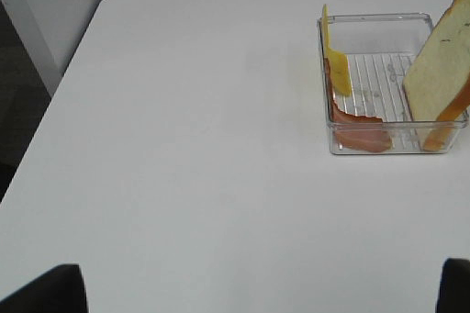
How far would the fingers have to move in a straight line to touch the white bread slice at (460, 52)? Measure in mm.
Answer:
381 mm
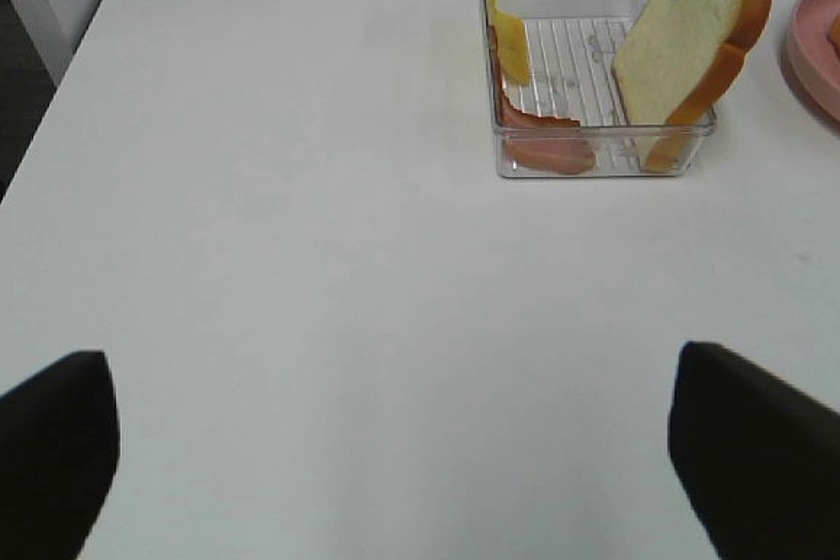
How far would the fingers have to move in a straight line to touch the bread slice at (701, 22)? Measure in mm.
Answer:
379 mm
